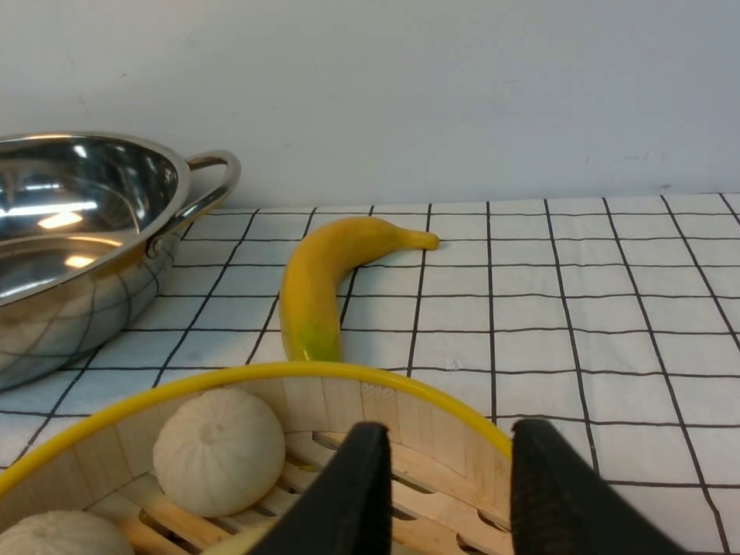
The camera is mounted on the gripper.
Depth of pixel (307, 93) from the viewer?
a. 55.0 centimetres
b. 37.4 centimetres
a

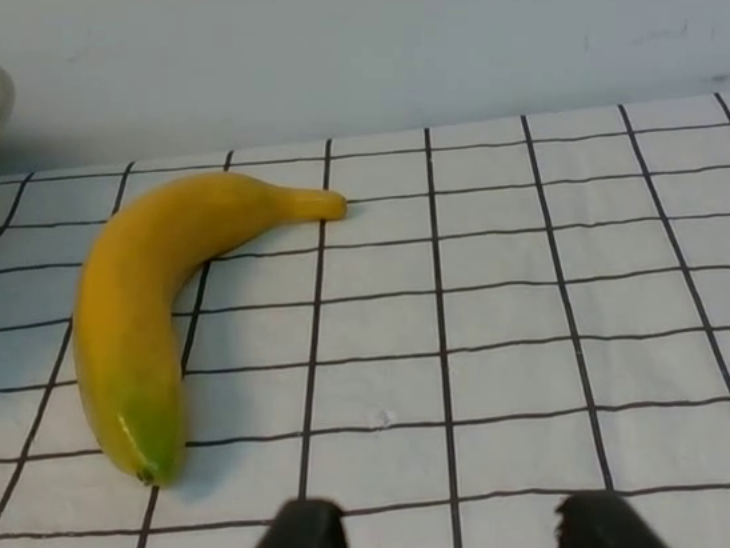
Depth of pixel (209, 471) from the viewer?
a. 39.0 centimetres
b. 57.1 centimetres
a

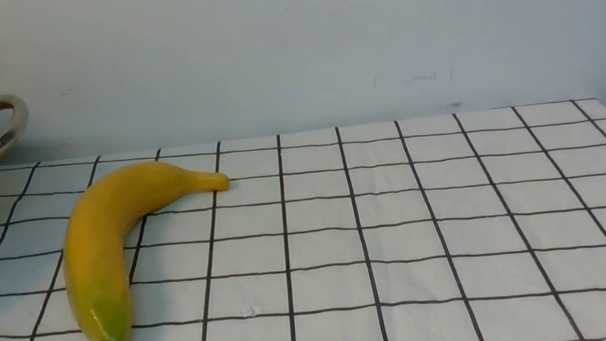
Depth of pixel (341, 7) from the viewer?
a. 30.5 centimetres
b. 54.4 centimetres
b

